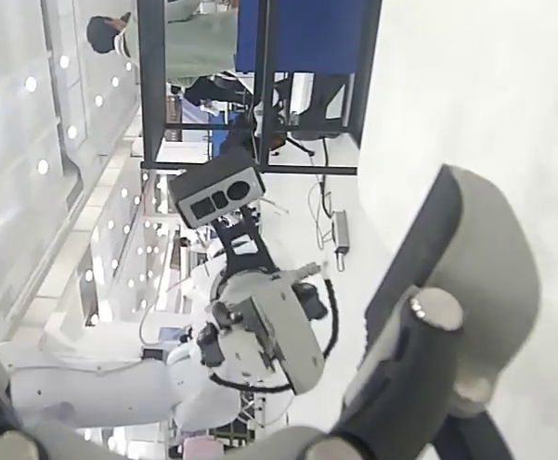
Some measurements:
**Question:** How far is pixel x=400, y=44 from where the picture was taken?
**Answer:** Pixel x=400, y=44 sits about 0.529 metres away.

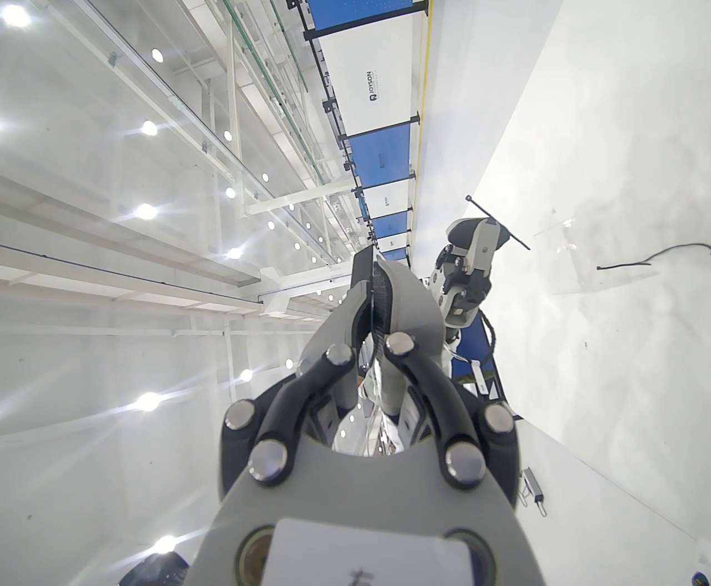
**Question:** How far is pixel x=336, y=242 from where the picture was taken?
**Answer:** Pixel x=336, y=242 sits about 7.532 metres away.

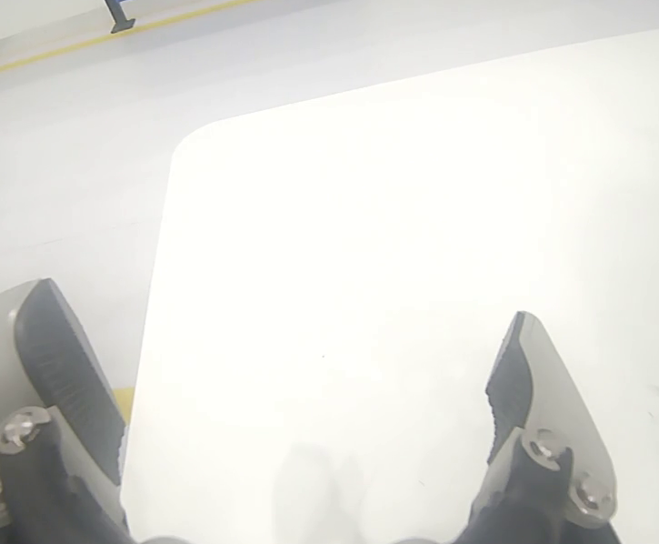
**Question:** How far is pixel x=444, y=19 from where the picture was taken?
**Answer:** Pixel x=444, y=19 sits about 2.012 metres away.

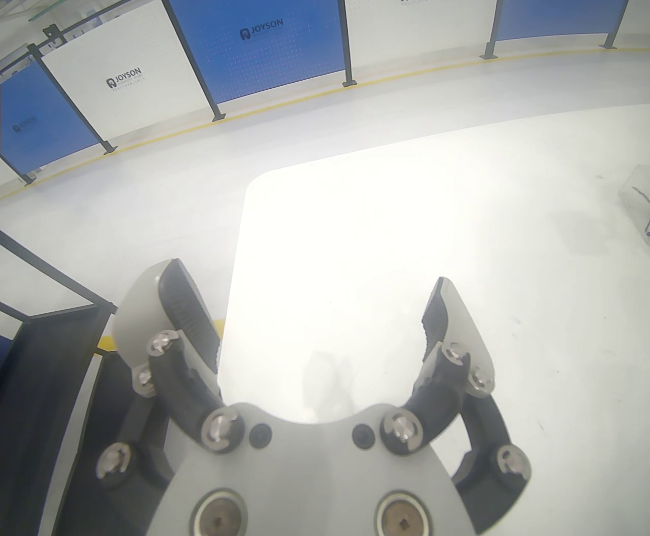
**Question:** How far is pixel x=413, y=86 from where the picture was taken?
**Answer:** Pixel x=413, y=86 sits about 2.150 metres away.

